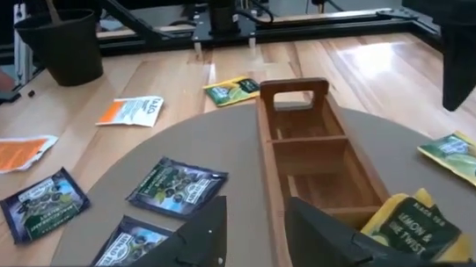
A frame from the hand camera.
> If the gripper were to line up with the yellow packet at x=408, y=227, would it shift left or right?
right
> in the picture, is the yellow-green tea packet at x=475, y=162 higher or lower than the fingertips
Higher.
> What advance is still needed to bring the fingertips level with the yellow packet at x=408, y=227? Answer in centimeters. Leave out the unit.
3.3
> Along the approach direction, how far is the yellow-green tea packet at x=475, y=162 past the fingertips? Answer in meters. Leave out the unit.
0.150
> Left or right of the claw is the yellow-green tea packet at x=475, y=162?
right
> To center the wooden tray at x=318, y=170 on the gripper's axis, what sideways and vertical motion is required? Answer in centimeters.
right by 6.7; down by 4.5
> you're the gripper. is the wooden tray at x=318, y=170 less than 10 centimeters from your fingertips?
No.
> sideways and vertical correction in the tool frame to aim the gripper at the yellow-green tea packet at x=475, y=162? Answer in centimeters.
right by 21.5; down by 4.0
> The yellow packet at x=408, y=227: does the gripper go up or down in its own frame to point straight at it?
down
